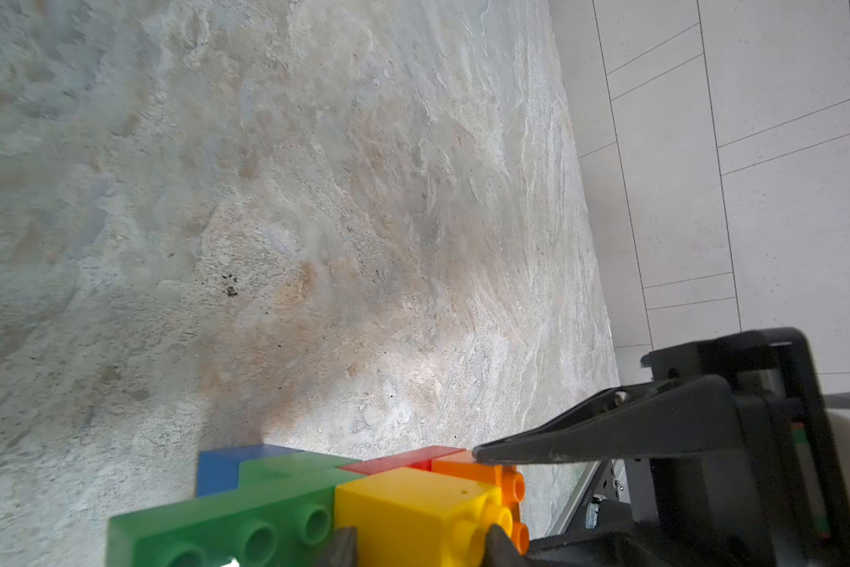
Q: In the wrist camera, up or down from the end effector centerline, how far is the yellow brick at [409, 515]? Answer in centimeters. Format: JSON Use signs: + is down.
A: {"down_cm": -1.9}
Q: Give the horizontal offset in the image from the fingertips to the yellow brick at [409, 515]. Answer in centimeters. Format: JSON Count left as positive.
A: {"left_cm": 0.2}
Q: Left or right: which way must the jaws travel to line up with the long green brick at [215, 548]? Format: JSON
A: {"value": "left"}
